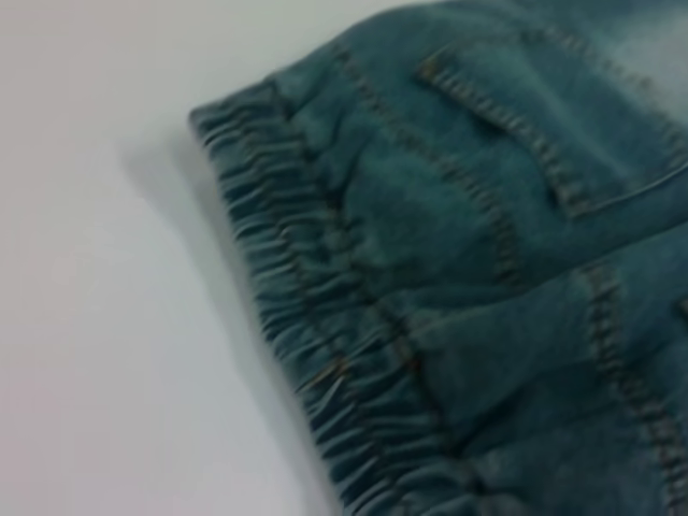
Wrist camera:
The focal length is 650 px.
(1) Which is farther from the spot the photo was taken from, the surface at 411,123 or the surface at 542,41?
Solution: surface at 542,41
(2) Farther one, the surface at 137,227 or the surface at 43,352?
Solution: surface at 137,227
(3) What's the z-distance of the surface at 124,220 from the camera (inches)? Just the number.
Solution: 10.2
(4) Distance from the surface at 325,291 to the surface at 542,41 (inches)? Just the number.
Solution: 8.6
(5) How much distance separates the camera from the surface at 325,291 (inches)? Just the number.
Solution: 9.8
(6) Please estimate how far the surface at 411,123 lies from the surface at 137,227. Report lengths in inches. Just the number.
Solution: 5.3
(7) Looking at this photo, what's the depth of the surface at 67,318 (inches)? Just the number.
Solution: 9.1
